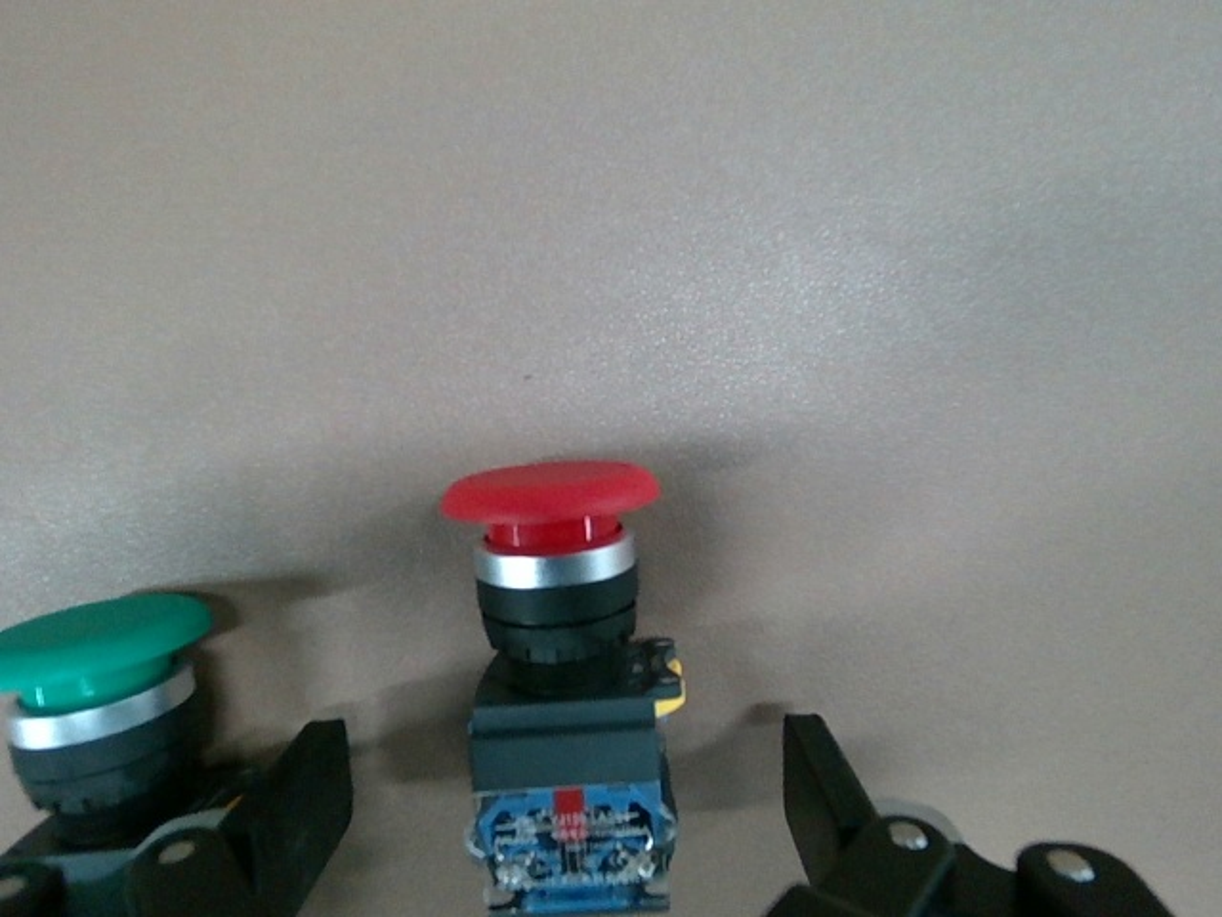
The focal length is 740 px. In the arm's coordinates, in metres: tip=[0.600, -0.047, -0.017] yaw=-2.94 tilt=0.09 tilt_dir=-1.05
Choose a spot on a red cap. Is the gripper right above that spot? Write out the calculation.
Red cap: pixel (548, 507)
Spot straight below the gripper: (566, 730)
Offset right in the image ≈ 0.000 m
Offset up in the image ≈ 0.053 m
Image right, in the arm's axes = (cos(yaw), sin(yaw)) = (cos(-2.94), sin(-2.94)) = (-0.980, -0.200)
Image up, in the arm's axes = (-sin(yaw), cos(yaw)) = (0.200, -0.980)
Move = offset right * image right + offset up * image up = 0.000 * (-0.980, -0.200) + 0.053 * (0.200, -0.980) = (0.011, -0.052) m
Goal = tip + move = (0.600, -0.047) + (0.011, -0.052) = (0.611, -0.099) m
Distance to move = sqrt(0.011^2 + (-0.052)^2) = 0.053 m
Lined up (within 0.02 m)? 0.053 >= 0.02, so no
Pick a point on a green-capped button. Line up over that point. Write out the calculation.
Green-capped button: pixel (83, 658)
Spot straight below the gripper: (566, 730)
Offset right in the image ≈ -0.083 m
Offset up in the image ≈ 0.027 m
Image right, in the arm's axes = (cos(yaw), sin(yaw)) = (cos(-2.94), sin(-2.94)) = (-0.980, -0.200)
Image up, in the arm's axes = (-sin(yaw), cos(yaw)) = (0.200, -0.980)
Move = offset right * image right + offset up * image up = -0.083 * (-0.980, -0.200) + 0.027 * (0.200, -0.980) = (0.087, -0.010) m
Goal = tip + move = (0.600, -0.047) + (0.087, -0.010) = (0.687, -0.057) m
Distance to move = sqrt(0.087^2 + (-0.010)^2) = 0.088 m
Lined up before the move (within 0.02 m)? 0.088 >= 0.02, so no
